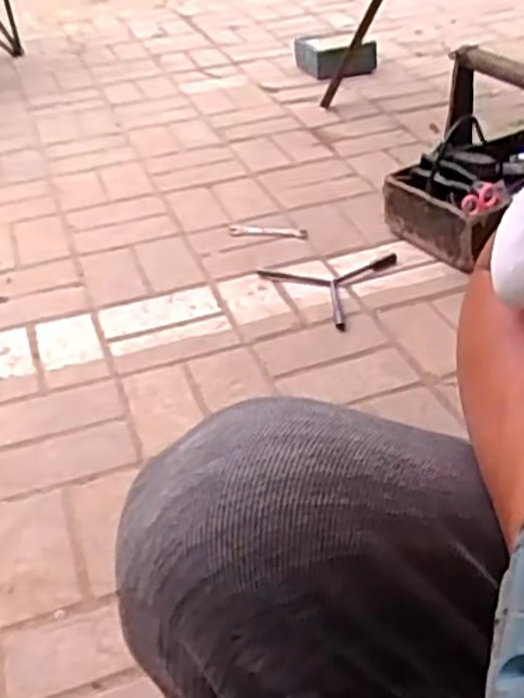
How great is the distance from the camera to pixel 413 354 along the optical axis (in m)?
1.176

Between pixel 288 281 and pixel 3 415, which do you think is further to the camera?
pixel 288 281

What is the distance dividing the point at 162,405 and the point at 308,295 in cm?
33.7

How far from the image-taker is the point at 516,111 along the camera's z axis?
2.006 m

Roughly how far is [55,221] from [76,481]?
31.90 inches

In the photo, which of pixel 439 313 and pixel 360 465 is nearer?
pixel 360 465

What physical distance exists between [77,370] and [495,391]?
0.969 meters

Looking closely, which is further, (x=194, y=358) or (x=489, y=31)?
(x=489, y=31)

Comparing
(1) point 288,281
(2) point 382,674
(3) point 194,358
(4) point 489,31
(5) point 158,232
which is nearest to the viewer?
(2) point 382,674

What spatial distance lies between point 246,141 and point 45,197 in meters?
0.502

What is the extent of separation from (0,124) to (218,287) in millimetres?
1176

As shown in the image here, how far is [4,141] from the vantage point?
2.181 metres

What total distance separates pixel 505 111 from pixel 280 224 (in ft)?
2.517

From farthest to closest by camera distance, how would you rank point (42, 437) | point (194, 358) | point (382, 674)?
point (194, 358), point (42, 437), point (382, 674)

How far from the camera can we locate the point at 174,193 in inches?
70.19

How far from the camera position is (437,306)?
128.5cm

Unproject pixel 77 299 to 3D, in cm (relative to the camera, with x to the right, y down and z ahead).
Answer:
(-30.6, -8.1, 141.8)

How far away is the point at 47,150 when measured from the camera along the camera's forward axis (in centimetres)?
205.0

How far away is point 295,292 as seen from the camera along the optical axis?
1365mm

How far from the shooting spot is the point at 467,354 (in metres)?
0.361

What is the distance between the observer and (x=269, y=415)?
0.323 meters

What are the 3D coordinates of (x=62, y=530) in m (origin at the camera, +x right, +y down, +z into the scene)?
(-0.229, 0.209, 0.967)

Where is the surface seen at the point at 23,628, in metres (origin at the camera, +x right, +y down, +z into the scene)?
(-0.244, 0.287, 0.857)
